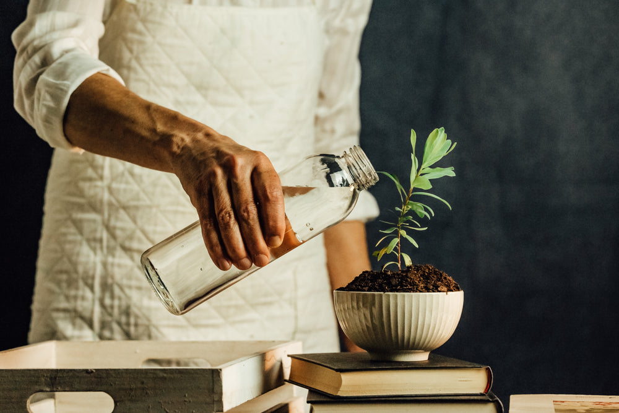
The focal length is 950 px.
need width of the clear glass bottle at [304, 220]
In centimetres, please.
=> 8.9 centimetres
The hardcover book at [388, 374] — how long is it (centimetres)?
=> 19.3 centimetres
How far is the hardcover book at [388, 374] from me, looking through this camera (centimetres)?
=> 91.9 centimetres
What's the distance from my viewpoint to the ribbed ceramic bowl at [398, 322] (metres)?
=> 0.940 metres
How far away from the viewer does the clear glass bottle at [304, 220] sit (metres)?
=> 0.987 metres
